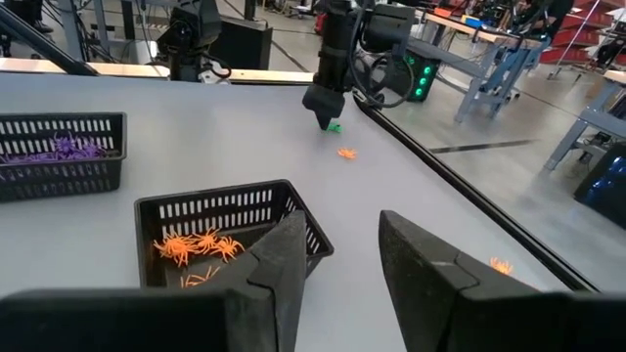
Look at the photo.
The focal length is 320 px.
(1) A person stands in front of the camera, facing it. Which of their hands, left or right, is farther from the orange spider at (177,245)?
1. right
2. left
Solution: 2
(2) To find the orange spider in a copy of this photo flipped top-to-bottom, should you look on the left or right?
1. right
2. left
Solution: 2
